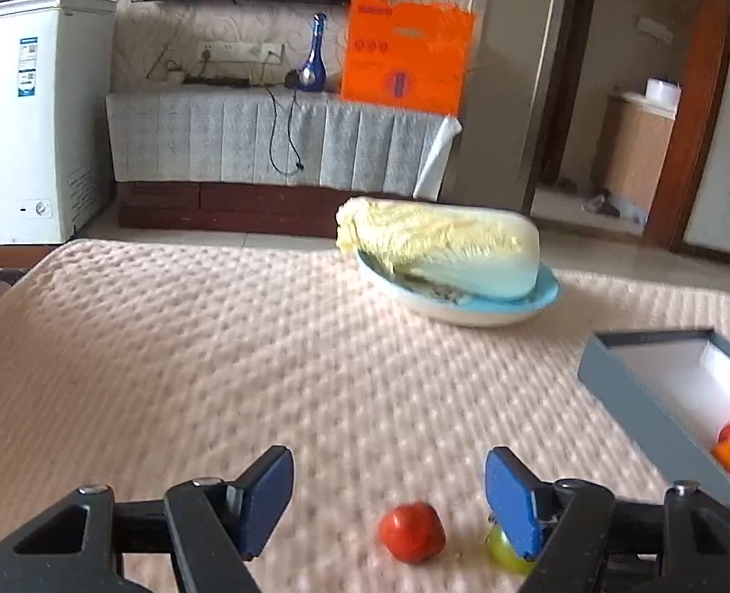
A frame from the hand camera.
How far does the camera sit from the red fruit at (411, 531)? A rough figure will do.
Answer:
~22 cm
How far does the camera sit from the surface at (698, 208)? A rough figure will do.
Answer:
~243 cm
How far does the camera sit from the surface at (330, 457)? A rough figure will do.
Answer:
~30 cm
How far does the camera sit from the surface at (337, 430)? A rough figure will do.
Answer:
~32 cm
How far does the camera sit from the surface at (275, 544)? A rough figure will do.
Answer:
~23 cm
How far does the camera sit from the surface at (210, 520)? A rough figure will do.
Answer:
~8 cm
